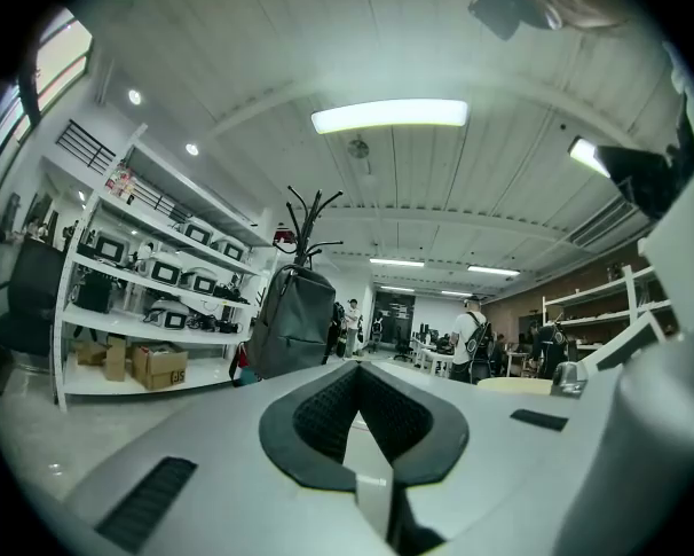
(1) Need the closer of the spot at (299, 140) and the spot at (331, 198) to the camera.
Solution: spot at (331, 198)
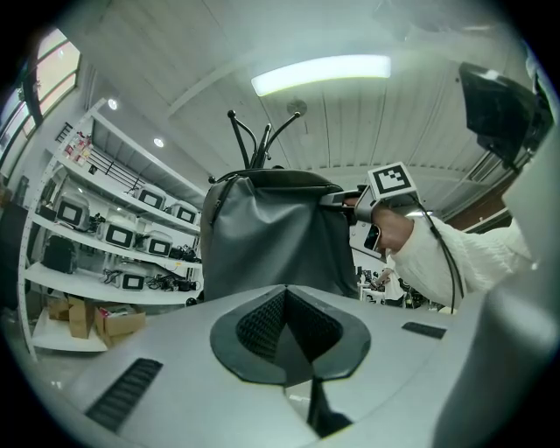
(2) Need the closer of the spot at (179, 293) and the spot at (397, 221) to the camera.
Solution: spot at (397, 221)
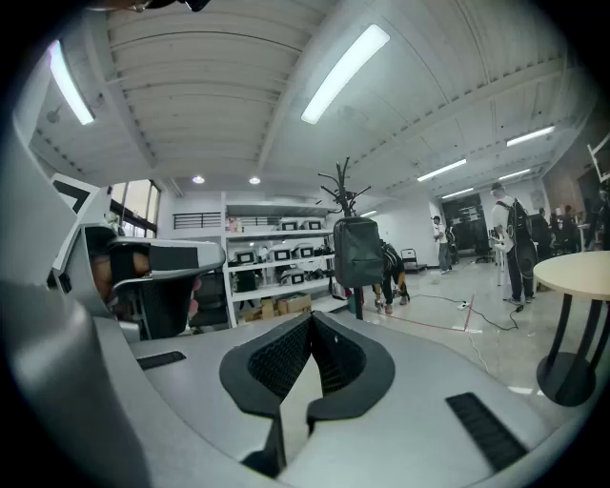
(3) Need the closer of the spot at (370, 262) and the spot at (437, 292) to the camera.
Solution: spot at (370, 262)
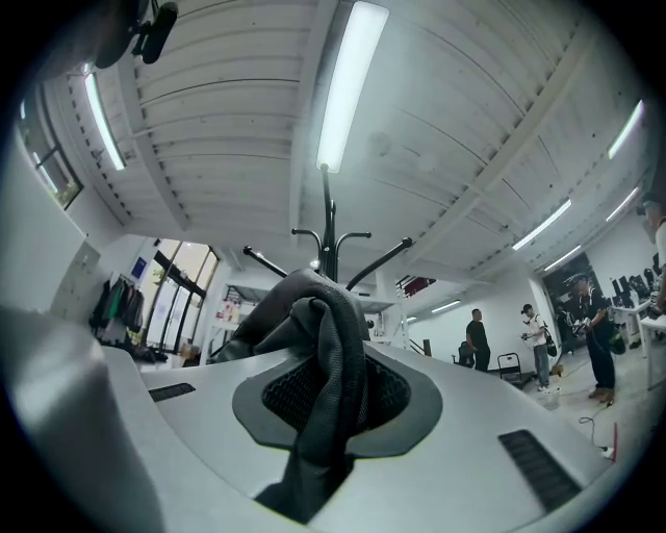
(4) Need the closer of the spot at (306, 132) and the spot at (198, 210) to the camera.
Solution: spot at (306, 132)
